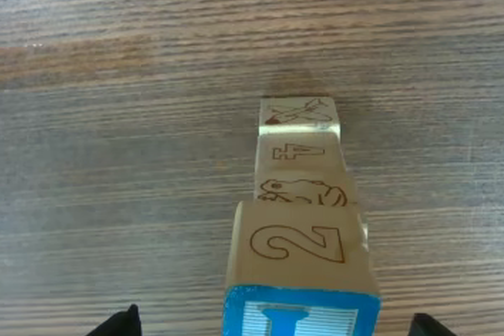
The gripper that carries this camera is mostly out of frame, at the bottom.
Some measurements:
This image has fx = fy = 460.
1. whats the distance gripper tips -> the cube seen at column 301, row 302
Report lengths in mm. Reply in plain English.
Straight-line range from the fingertips to the cube seen at column 301, row 302: 10 millimeters.
